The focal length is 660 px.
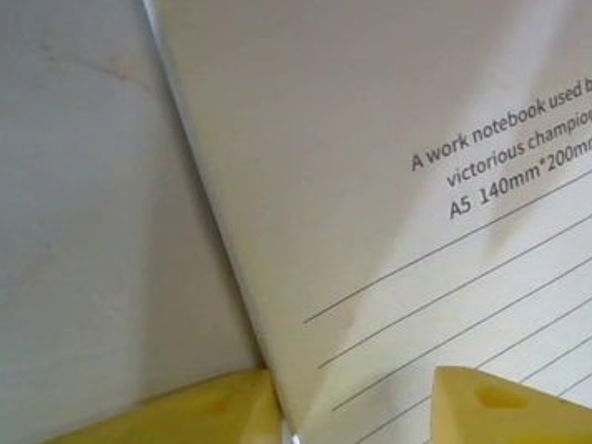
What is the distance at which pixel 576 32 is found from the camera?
3.76 inches

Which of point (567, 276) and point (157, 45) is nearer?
point (157, 45)

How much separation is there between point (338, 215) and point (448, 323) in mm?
28

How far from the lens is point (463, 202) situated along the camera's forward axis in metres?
0.096

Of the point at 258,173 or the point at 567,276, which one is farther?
the point at 567,276

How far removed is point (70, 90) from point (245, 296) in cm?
3.4

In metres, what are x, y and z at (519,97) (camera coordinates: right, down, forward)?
(0.034, -0.019, 0.095)

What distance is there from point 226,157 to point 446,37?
0.034 meters

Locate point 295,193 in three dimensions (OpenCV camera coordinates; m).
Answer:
(0.000, -0.004, 0.085)

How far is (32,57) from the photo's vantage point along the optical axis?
6.9 cm

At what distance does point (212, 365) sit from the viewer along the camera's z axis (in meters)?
0.089

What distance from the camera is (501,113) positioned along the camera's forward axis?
95 mm

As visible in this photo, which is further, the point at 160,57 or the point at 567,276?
the point at 567,276

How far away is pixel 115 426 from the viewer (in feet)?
0.259

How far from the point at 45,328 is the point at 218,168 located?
0.027 m

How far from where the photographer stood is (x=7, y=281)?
75mm

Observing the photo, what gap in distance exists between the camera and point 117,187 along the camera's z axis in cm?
7.7

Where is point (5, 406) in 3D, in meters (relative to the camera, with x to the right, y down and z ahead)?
(-0.033, 0.021, 0.080)

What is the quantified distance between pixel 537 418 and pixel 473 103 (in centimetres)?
4.3

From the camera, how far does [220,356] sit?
0.293ft

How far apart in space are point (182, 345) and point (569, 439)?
0.047m
